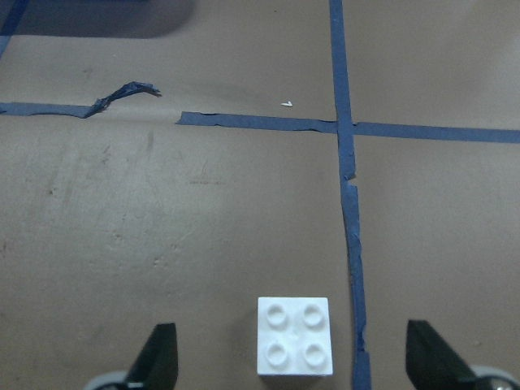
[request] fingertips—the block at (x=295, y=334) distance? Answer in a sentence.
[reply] The block at (x=295, y=334) lies roughly 0.004m from the fingertips.
